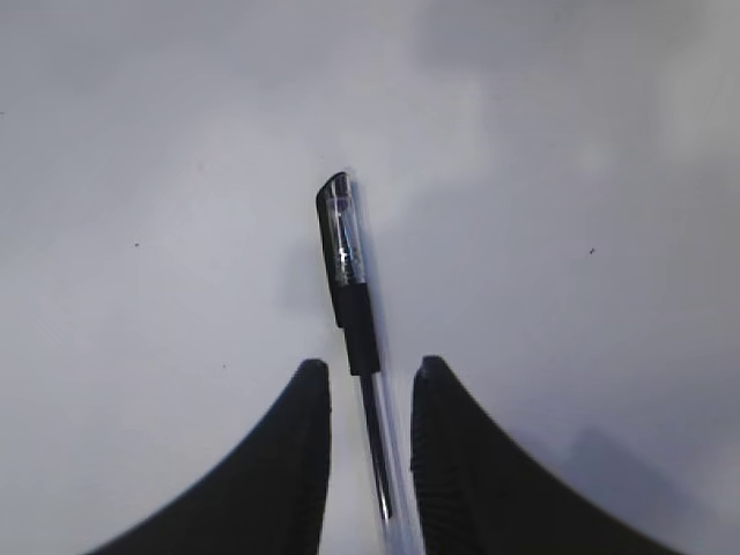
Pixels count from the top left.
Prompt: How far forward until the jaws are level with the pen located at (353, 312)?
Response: 6.5 centimetres

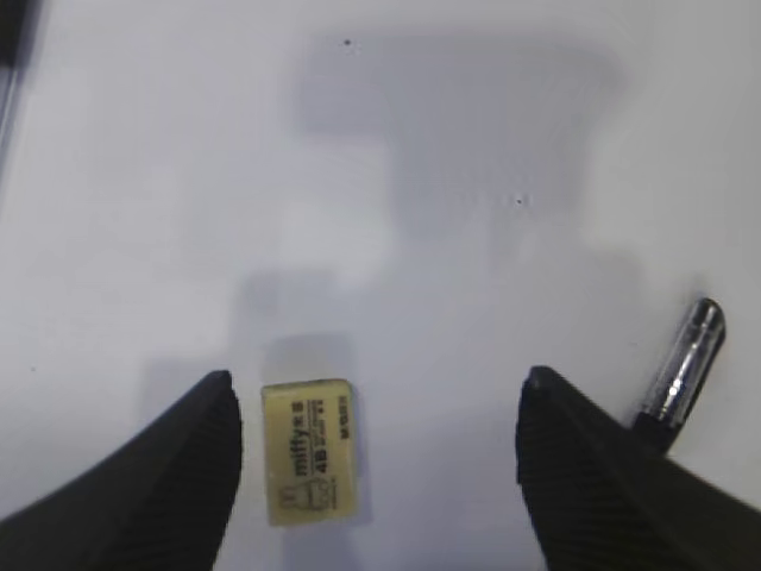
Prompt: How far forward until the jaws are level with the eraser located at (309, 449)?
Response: 1.2 centimetres

